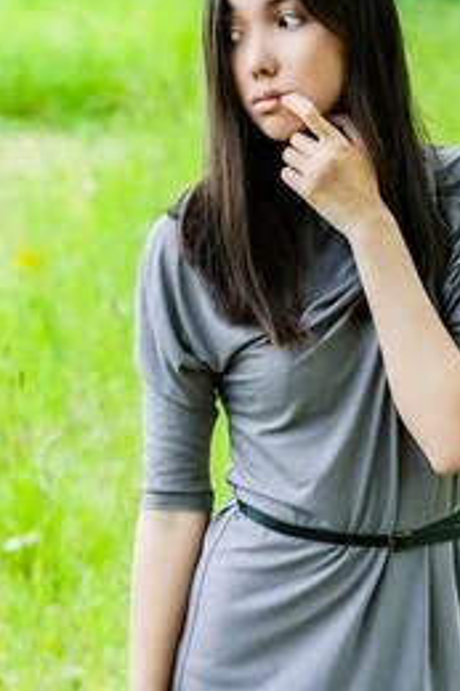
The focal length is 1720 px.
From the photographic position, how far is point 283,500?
1849 millimetres

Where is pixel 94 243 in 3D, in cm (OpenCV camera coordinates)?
(-48, -36, 613)

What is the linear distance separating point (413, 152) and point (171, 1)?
11692mm

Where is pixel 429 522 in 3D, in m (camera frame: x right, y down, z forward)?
(0.21, 0.19, 1.84)

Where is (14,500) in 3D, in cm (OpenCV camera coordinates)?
(-49, 35, 392)

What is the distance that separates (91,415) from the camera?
4.81 m

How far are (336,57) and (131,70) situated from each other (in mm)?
9348

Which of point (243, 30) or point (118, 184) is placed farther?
point (118, 184)

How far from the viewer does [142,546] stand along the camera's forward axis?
1965mm

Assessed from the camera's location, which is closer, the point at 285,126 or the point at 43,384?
the point at 285,126

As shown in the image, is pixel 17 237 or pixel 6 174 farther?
pixel 6 174

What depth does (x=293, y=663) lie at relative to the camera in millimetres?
1816

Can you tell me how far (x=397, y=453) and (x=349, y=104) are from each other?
38 cm

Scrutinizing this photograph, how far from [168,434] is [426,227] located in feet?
1.24

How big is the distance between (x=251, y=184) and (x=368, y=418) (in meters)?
0.29

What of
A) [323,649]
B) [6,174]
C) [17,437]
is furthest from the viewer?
[6,174]

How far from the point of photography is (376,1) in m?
1.85

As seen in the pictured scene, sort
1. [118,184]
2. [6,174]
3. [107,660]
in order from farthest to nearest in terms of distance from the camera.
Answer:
[6,174] → [118,184] → [107,660]

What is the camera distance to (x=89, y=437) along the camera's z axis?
15.1 ft

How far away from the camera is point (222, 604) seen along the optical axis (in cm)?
188

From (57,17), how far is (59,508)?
32.0ft

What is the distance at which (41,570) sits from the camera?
12.2 ft

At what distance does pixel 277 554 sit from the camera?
6.05ft
